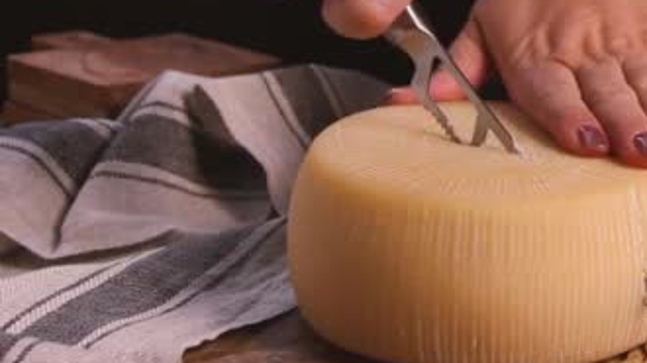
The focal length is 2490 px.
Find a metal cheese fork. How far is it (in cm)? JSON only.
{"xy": [424, 69], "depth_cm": 119.3}
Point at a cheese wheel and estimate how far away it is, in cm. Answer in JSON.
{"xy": [481, 246], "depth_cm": 111.8}
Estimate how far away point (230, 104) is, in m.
1.389
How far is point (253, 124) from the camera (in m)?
1.389
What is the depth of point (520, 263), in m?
1.119
